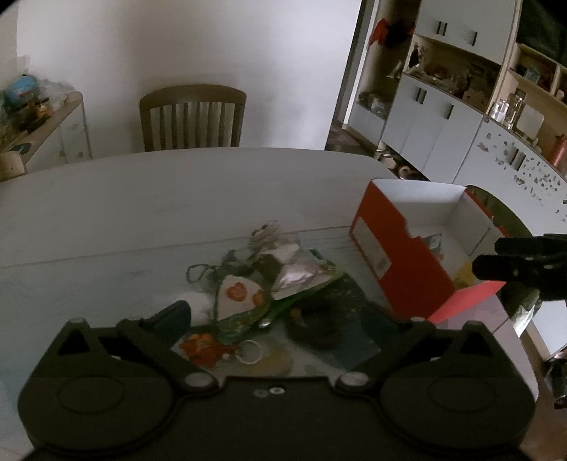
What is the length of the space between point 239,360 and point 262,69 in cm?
116.0

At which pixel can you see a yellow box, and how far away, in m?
(462, 275), 0.351 m

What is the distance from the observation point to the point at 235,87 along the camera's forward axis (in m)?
1.025

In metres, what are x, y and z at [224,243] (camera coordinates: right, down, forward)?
(-0.079, 0.006, 0.363)

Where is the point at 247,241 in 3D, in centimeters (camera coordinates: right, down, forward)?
(-4.6, 0.3, 37.3)

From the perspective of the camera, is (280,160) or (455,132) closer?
(280,160)

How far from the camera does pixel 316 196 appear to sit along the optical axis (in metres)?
0.483

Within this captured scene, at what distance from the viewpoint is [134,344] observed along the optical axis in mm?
72

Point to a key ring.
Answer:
[250,351]

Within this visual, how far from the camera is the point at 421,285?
0.276m

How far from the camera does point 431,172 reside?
6.250 ft

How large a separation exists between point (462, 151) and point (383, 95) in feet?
3.903

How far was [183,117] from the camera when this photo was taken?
95.4cm

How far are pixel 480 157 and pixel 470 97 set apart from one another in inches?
22.41

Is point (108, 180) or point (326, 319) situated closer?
point (326, 319)

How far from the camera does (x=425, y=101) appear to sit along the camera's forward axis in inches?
69.65

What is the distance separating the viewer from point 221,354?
24.6 centimetres

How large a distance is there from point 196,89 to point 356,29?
7.964 ft

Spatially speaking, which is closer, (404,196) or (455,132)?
(404,196)
